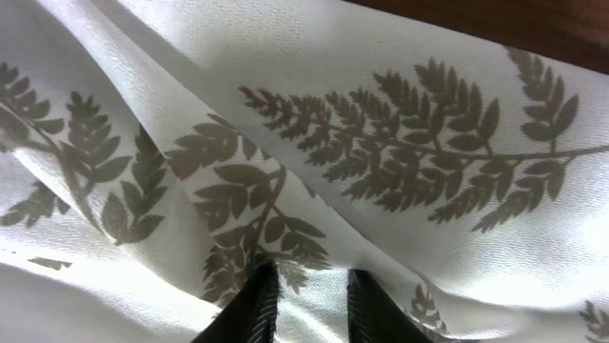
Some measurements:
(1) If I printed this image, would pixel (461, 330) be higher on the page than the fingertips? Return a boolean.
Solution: False.
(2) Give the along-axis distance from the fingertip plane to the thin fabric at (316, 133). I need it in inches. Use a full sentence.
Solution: The axial distance from the jaws to the thin fabric at (316, 133) is 0.3 inches.
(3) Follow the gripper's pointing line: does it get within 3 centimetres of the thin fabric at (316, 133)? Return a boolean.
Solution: False
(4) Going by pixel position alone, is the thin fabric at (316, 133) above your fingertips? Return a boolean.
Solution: True.
